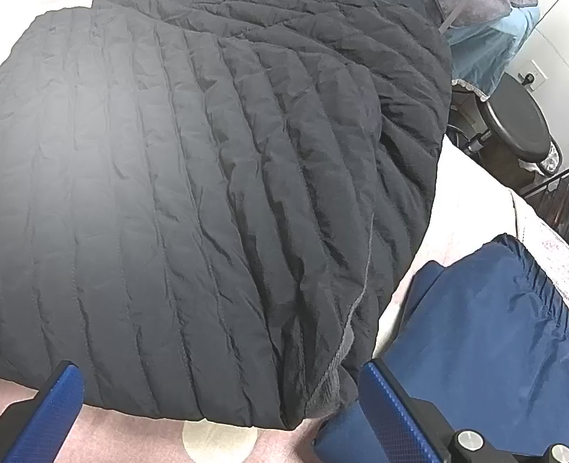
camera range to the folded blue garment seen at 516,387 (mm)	304
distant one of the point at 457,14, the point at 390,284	point at 457,14
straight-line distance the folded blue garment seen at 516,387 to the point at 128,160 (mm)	409
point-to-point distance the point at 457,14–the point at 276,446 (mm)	843
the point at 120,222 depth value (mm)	219
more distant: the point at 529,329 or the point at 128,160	point at 529,329
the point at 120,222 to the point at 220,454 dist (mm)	232
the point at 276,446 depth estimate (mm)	312
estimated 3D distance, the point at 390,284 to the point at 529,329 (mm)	242
